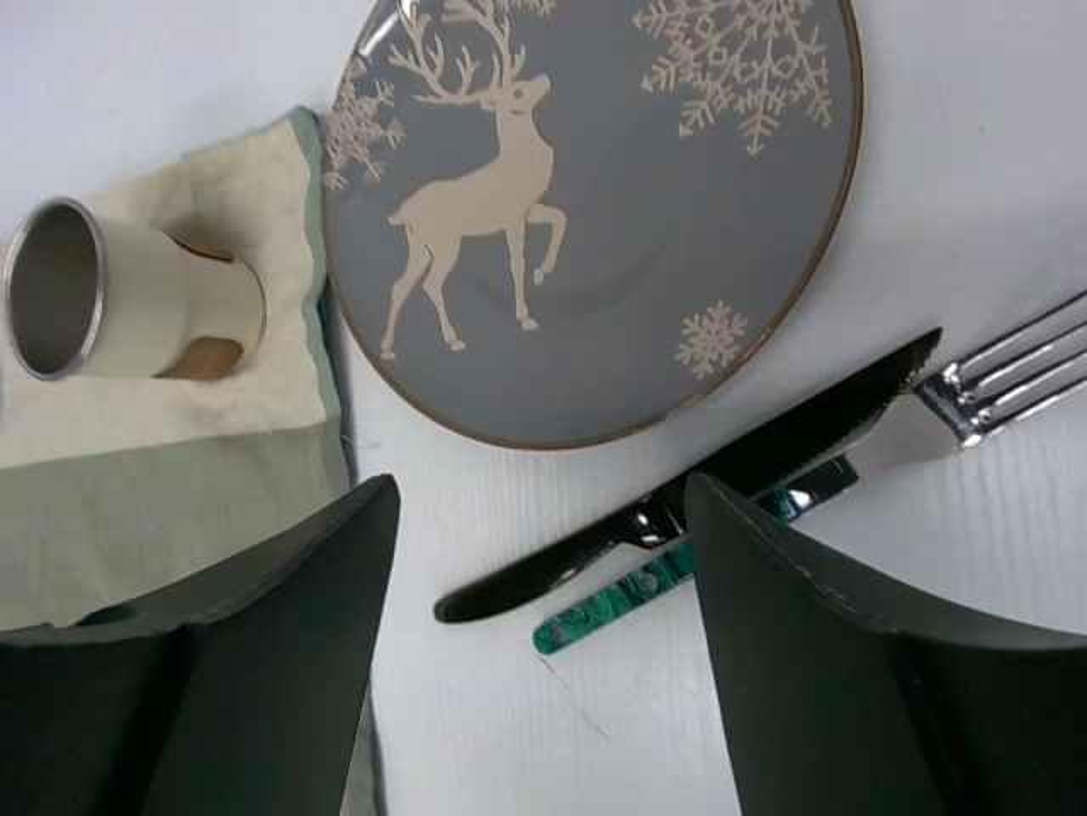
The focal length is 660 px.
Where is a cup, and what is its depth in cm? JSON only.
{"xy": [107, 296], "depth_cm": 26.3}
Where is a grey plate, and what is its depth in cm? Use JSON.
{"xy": [586, 196], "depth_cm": 24.7}
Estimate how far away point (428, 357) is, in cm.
27.0
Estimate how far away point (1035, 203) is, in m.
0.190
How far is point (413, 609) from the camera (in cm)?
29.5
